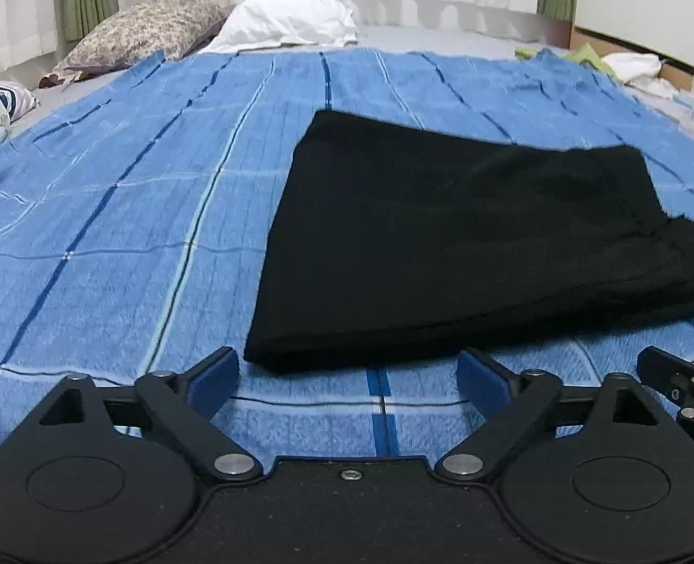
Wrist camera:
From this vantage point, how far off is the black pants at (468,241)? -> 23.6 centimetres
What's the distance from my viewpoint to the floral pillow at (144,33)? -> 91.6 centimetres
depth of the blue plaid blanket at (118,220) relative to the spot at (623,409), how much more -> 20.1 centimetres
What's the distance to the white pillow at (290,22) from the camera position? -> 99.9 centimetres
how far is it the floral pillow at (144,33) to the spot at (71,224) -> 104.2 centimetres
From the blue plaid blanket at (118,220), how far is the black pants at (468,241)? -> 26.7 centimetres
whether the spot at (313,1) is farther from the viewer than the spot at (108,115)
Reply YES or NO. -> YES
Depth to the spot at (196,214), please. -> 28.1 centimetres
